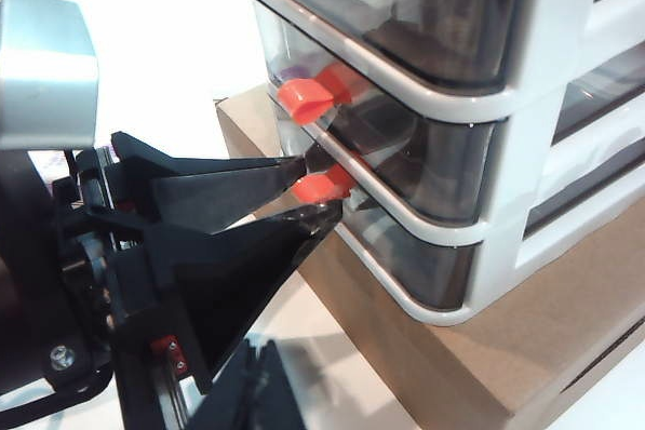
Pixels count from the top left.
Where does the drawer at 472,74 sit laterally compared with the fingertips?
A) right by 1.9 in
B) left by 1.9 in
A

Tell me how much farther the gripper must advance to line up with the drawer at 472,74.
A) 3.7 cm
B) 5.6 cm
B

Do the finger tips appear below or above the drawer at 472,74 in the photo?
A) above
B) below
B

